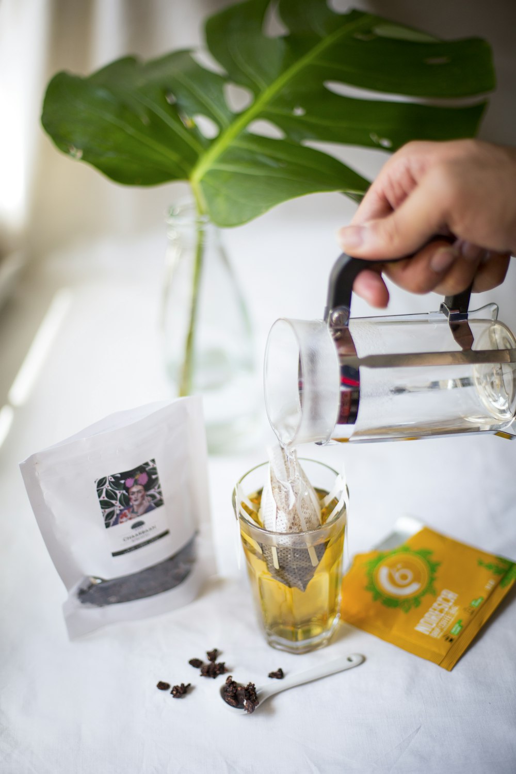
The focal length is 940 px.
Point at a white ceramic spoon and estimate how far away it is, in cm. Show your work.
Position in the image: (301, 678)
Endpoints: (225, 706), (364, 656)
Span in pixels = √((364 - 225)² + (706 - 656)²) = 148 px
Physical span ≈ 9.2 cm
Distance = focal length × physical span / span in pixels = 940 × 9.2 / 148 = 58.4 cm
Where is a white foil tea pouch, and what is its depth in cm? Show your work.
Position in the image: (127, 513)
Endpoints: (103, 625), (150, 404)
Span in pixels = √((150 - 103)² + (625 - 404)²) = 226 px
Physical span ≈ 14.3 cm
Distance = focal length × physical span / span in pixels = 940 × 14.3 / 226 = 59.5 cm
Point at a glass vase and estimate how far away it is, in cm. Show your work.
Position in the image: (208, 331)
Endpoints: (182, 206), (234, 450)
Span in pixels = √((234 - 182)² + (450 - 206)²) = 249 px
Physical span ≈ 21.0 cm
Distance = focal length × physical span / span in pixels = 940 × 21.0 / 249 = 79.3 cm
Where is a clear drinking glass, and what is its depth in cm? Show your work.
Position in the image: (294, 563)
Endpoints: (301, 460), (301, 651)
Span in pixels = 651 - 460 = 191 px
Physical span ≈ 12.0 cm
Distance = focal length × physical span / span in pixels = 940 × 12.0 / 191 = 59.1 cm
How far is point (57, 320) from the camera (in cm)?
103.5
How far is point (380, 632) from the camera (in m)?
0.601
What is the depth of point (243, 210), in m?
0.662
